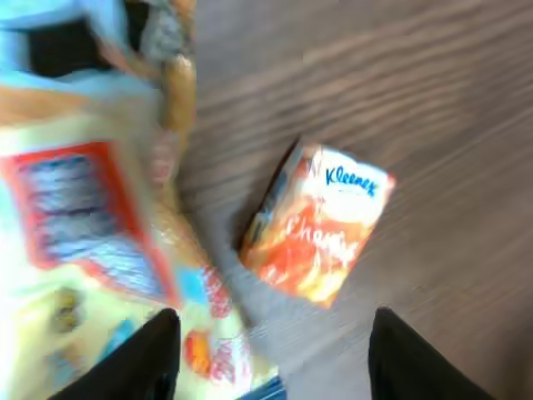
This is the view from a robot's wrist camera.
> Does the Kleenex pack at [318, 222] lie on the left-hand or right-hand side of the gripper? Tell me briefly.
Right, as far as I can tell.
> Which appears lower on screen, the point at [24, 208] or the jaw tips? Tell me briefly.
In the image, the jaw tips appear lower than the point at [24, 208].
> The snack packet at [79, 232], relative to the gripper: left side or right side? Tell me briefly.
My answer: left.
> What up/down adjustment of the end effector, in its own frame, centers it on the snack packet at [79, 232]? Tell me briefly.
1.3 cm up in the tool frame.
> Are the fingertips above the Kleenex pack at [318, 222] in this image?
No.
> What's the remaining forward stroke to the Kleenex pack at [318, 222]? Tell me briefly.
7.8 cm ahead.
